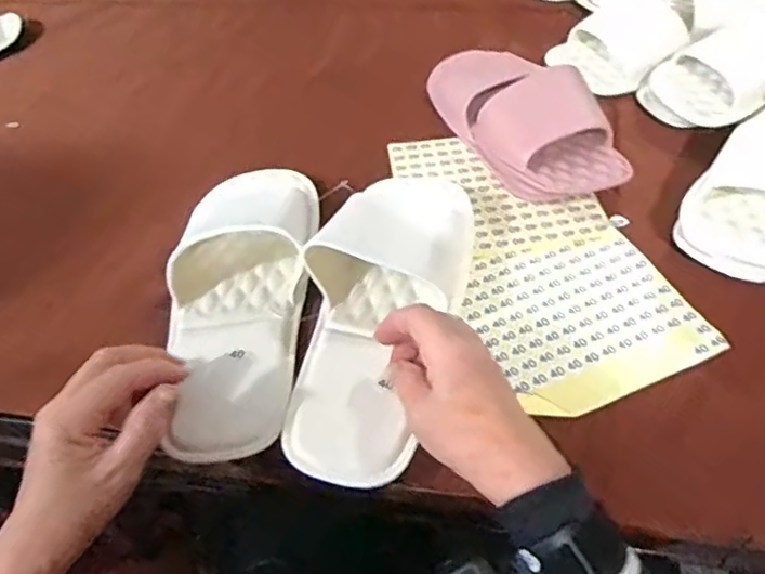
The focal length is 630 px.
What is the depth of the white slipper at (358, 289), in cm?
46.6
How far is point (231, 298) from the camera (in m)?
0.442
